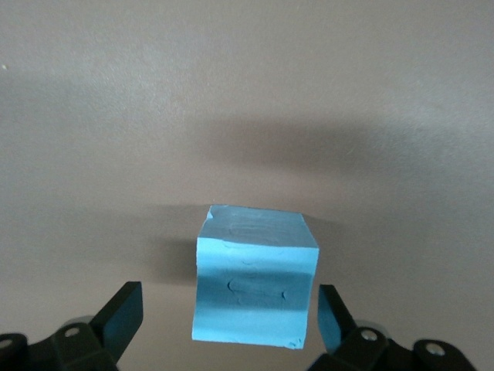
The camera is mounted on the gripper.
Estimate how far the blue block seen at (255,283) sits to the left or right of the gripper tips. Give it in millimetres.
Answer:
right 13
